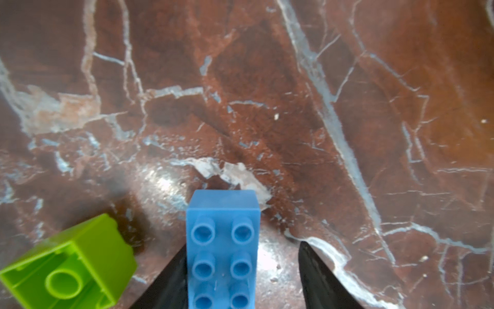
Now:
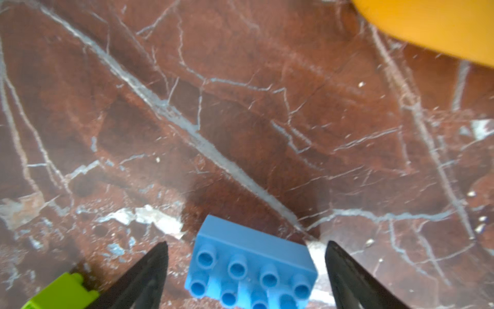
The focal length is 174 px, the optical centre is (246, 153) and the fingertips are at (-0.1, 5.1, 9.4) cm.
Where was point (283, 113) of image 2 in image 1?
[416, 120]
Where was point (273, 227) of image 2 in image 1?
[356, 225]
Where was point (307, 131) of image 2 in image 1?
[426, 145]
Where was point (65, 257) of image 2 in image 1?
[102, 194]
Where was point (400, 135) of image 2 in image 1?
[487, 176]
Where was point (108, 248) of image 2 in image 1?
[168, 199]
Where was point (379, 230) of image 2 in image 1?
[435, 250]
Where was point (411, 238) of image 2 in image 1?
[453, 262]
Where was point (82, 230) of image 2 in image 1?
[141, 167]
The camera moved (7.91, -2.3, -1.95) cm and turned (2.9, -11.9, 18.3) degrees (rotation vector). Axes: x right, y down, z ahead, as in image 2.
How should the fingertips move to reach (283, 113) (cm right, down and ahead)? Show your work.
In image 1: (416, 120)
Lens distortion: small
With the camera's turn undone = (416, 120) rotated by (-2.9, 11.9, -18.3) degrees = (476, 51)
Shift in x = 476 − 283 = 193 px
Pixels from centre = 476 − 246 = 230 px
Depth = (focal length × move right − pixels from centre × move ahead) ÷ shift = (174 × 7.91 − 230 × (-1.95)) ÷ 193 = (1376.34 − (-448.5)) ÷ 193 = 1824.84 ÷ 193 = 9.5 cm
Right of the camera ≈ 2.0 cm
Down from the camera ≈ -2.0 cm
Offset = (right, down, depth) − fingertips = (2.0, -2.0, 9.5) − (-0.1, 5.1, 9.4) = (2.1, -7.1, 0.1) cm
Between the fingers? no
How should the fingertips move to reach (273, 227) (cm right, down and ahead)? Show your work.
In image 1: (356, 225)
Lens distortion: small
With the camera's turn undone = (356, 225) rotated by (-2.9, 11.9, -18.3) degrees = (442, 197)
Shift in x = 442 − 273 = 169 px
Pixels from centre = 442 − 246 = 196 px
Depth = (focal length × move right − pixels from centre × move ahead) ÷ shift = (174 × 7.91 − 196 × (-1.95)) ÷ 169 = (1376.34 − (-382.2)) ÷ 169 = 1758.54 ÷ 169 = 10.4 cm
Right of the camera ≈ 1.6 cm
Down from the camera ≈ 4.1 cm
Offset = (right, down, depth) − fingertips = (1.6, 4.1, 10.4) − (-0.1, 5.1, 9.4) = (1.7, -1.0, 1.0) cm
Between the fingers? maybe
